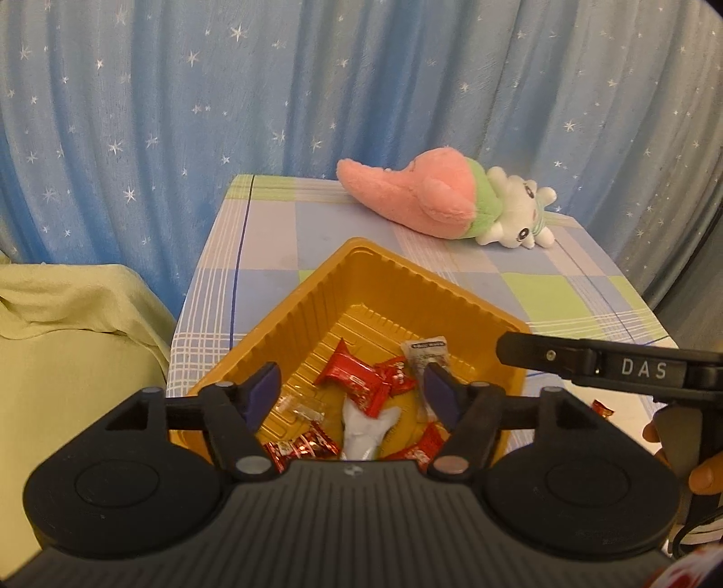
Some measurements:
So how far away from us is pixel (281, 171) in this picture?
Answer:
616 millimetres
Which of these two is further from the camera: pixel (299, 257), pixel (376, 226)?
Answer:
Pixel (376, 226)
For the log: distance between pixel (376, 226) and pixel (143, 163)?
Answer:
489 millimetres
Is pixel (357, 17) nearer to the camera than pixel (143, 163), or the other way round?
Answer:
Pixel (357, 17)
